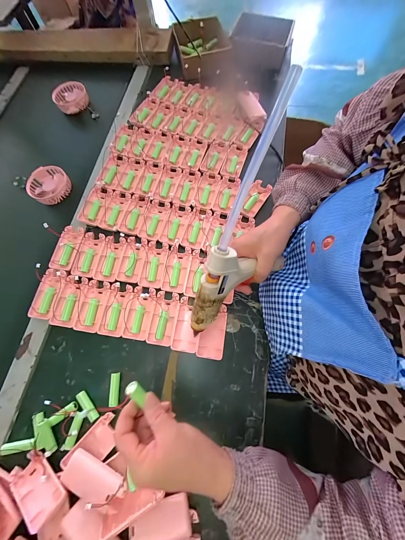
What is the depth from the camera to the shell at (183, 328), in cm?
40.3
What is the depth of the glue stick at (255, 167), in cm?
24.0
